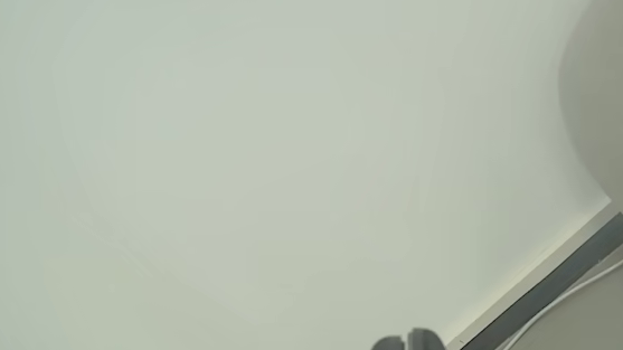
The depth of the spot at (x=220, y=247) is 75.4 centimetres.
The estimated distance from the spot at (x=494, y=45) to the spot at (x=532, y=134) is 12.3 centimetres.
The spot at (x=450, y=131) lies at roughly 68.7 centimetres from the camera.
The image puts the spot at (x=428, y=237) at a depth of 74.6 centimetres.
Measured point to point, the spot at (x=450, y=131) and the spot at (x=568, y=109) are 22.0 centimetres apart.
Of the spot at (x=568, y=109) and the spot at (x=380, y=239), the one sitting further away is the spot at (x=380, y=239).
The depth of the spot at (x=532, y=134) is 68.7 centimetres.
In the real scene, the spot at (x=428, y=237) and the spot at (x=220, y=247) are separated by 28.0 centimetres, point to point.
